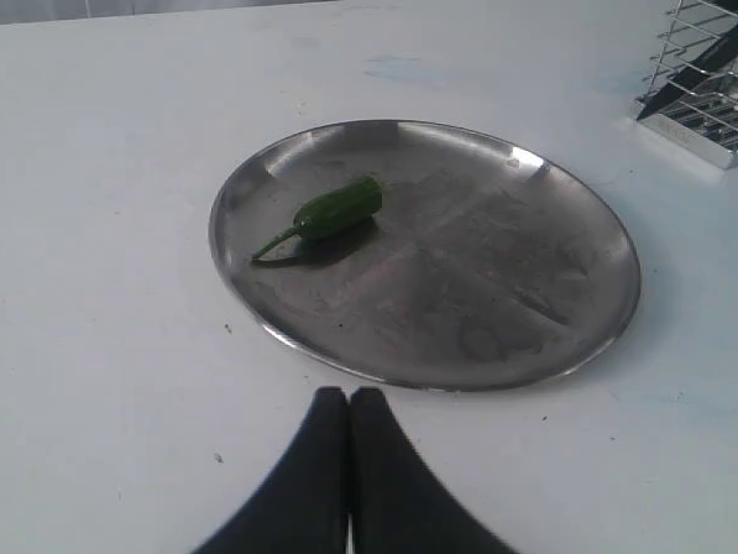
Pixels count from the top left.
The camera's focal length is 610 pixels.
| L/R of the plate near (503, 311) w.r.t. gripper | Right. |
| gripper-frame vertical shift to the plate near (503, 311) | Down by 6.7 centimetres. |
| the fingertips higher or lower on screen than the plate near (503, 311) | Lower. |
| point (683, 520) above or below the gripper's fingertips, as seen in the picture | Below. |
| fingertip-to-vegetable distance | 25.5 centimetres. |
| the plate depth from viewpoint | 33.4 centimetres. |
